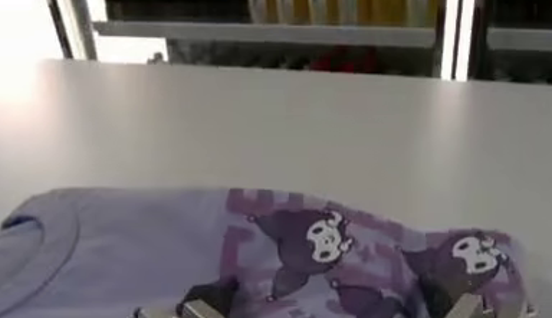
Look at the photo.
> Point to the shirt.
<66, 289>
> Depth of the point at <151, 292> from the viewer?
The distance between the lens and the point at <151, 292> is 0.259 meters.
